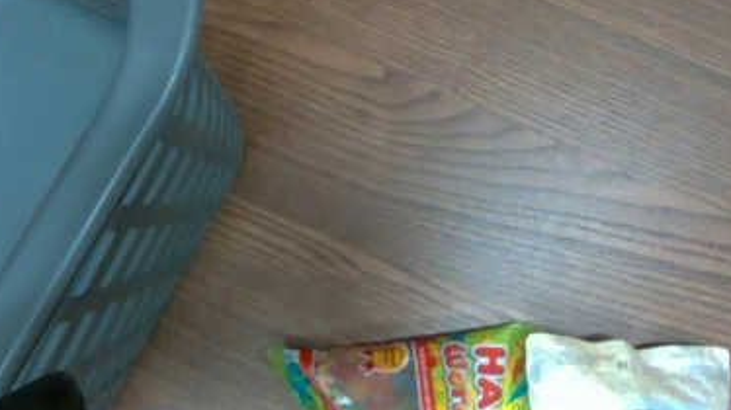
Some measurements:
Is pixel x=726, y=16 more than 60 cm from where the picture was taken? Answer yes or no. no
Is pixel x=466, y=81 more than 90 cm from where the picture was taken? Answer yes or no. no
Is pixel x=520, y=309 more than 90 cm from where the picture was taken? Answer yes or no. no
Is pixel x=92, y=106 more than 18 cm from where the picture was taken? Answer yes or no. yes
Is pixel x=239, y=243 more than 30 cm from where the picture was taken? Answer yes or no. yes
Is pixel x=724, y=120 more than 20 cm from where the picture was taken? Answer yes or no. yes
